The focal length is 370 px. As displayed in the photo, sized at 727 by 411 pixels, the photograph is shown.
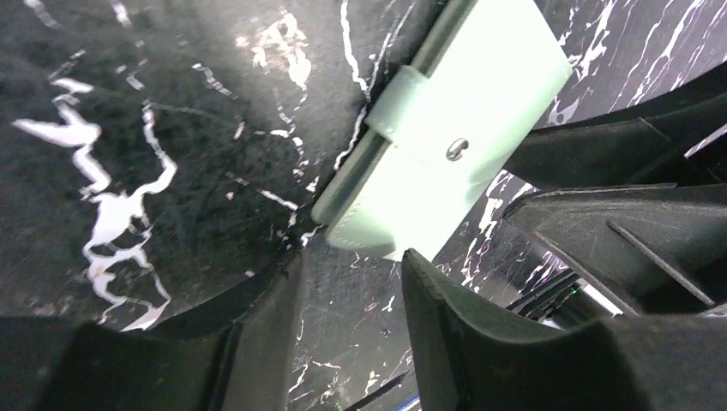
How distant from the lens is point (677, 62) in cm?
25.9

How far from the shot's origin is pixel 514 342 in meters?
0.045

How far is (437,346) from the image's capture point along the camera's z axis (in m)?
0.085

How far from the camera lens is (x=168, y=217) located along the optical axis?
107mm

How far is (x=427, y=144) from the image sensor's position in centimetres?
12.7

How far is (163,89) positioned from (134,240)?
1.79 inches

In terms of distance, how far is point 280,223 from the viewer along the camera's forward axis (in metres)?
0.134

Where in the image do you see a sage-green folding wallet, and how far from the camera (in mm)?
(446, 128), 127 mm

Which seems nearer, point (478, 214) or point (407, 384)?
point (478, 214)

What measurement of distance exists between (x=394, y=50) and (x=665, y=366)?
108mm

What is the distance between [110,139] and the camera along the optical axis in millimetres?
86

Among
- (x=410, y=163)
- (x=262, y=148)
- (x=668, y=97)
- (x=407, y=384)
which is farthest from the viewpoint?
(x=407, y=384)

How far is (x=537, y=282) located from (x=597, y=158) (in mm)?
283

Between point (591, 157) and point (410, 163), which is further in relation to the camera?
point (591, 157)

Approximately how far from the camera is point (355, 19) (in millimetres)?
103

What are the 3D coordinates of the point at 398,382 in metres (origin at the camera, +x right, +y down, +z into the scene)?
(0.040, 0.168, 0.358)

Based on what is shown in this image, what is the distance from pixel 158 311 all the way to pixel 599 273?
0.571 feet

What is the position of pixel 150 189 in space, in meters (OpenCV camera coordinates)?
(-0.056, -0.005, 0.099)
